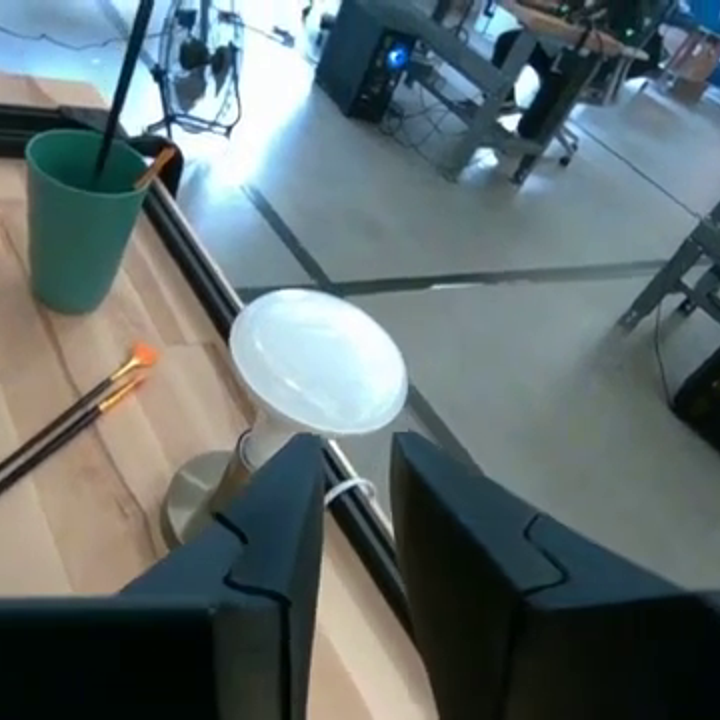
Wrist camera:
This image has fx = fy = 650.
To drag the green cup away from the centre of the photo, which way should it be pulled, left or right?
Left
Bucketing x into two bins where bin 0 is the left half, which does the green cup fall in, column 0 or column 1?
Column 0
